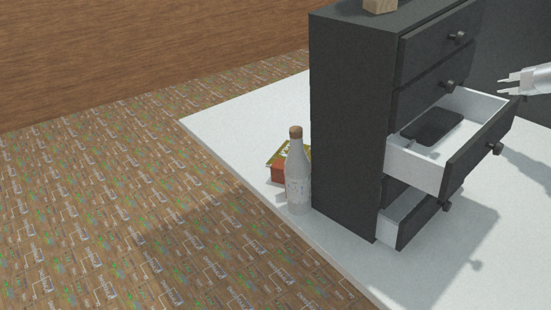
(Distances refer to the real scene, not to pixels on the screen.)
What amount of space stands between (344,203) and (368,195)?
0.084 m

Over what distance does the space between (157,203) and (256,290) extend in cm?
75.3

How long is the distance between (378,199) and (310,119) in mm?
216

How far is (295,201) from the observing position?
3.111ft

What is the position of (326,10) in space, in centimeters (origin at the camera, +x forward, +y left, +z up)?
(72.5, -9.3, 26.2)

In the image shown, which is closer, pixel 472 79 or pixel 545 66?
pixel 545 66

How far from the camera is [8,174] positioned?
2.337 meters

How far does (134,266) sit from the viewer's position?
172.5cm

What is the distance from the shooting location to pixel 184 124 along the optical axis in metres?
1.362

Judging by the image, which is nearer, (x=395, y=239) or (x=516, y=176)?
(x=395, y=239)

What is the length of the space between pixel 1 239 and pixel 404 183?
6.346ft

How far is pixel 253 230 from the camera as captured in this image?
1.851m

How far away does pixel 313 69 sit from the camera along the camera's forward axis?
0.770 meters

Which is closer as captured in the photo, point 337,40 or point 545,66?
point 337,40

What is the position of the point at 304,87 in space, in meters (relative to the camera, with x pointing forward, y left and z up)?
(1.528, -0.109, 0.259)

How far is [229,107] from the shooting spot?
143.8 cm

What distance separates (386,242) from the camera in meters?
0.873

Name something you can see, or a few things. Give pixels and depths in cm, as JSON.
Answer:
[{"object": "phone", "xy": [432, 126], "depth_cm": 88.1}, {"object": "bottle", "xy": [297, 174], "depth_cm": 89.9}]
